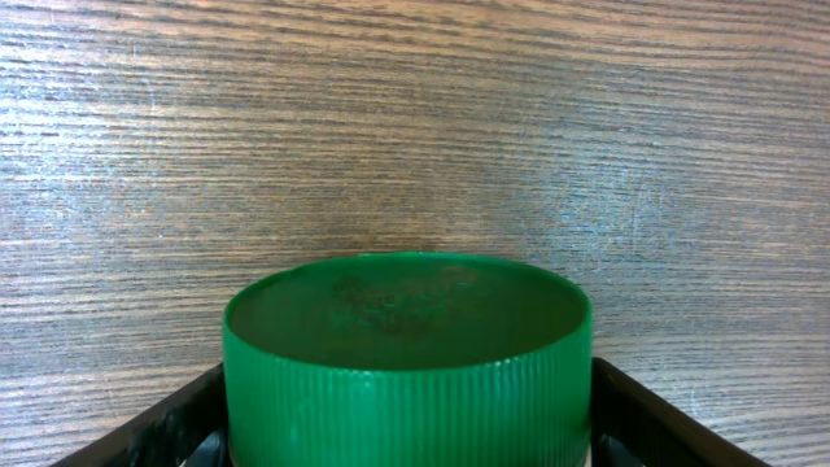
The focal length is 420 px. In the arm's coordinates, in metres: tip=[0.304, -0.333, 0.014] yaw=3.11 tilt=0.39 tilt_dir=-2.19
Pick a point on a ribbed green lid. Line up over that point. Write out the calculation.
Ribbed green lid: at (416, 393)
Going straight down, the gripper lands at: (393, 342)
Gap right in the picture ≈ -0.007 m (as if seen from straight overhead; perspective puts the point's pixel right of the landing spot)
Gap up in the picture ≈ 0.017 m (as if seen from straight overhead; perspective puts the point's pixel below the landing spot)
Picture right, in the arm's axes = (cos(yaw), sin(yaw)) = (cos(3.11), sin(3.11)) = (-1.000, 0.032)
Picture up, in the arm's axes = (-sin(yaw), cos(yaw)) = (-0.032, -1.000)
Move = gap right · picture right + gap up · picture up = -0.007 · (-1.000, 0.032) + 0.017 · (-0.032, -1.000) = (0.006, -0.017) m
New position = tip + move = (0.304, -0.333) + (0.006, -0.017) = (0.310, -0.350) m
Length of the move = √(0.006² + (-0.017)²) = 0.018 m
Already lined up (within 0.02 m)? 0.018 < 0.02, so yes
